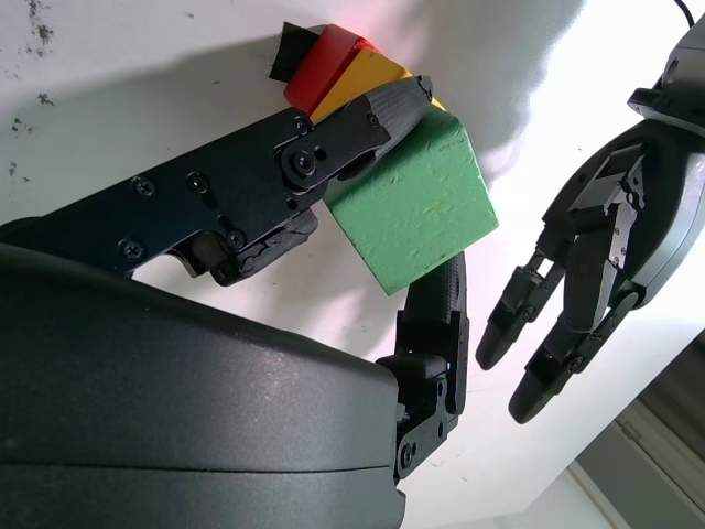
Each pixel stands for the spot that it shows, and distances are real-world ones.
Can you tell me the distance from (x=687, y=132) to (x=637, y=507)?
3.905 feet

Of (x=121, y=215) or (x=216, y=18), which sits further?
(x=216, y=18)

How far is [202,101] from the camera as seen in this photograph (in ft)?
0.787

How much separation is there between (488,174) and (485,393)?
0.992ft

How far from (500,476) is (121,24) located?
749mm

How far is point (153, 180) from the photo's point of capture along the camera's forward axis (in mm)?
76

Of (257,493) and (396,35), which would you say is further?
(396,35)

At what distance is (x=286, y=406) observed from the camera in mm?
72

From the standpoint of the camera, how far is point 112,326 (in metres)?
0.053

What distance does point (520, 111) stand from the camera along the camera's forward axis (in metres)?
0.316

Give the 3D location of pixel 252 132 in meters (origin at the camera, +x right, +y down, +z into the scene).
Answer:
(-0.022, -0.027, 0.088)

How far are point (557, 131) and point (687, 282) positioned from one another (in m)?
0.383

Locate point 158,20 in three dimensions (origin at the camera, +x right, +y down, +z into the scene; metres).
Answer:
(-0.100, -0.121, 0.211)

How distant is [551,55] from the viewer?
0.298 meters

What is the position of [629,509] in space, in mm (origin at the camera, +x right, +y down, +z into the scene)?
(676, 615, 1081)

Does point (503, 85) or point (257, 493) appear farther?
point (503, 85)

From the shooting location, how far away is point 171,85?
0.230m

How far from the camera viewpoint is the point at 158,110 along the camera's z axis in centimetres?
23.4

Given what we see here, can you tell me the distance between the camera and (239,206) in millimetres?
86

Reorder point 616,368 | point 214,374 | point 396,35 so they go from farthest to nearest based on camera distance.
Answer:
point 616,368
point 396,35
point 214,374

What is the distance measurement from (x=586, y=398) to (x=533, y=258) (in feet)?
1.458

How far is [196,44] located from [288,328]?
215 mm

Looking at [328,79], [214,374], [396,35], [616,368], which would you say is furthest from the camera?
[616,368]
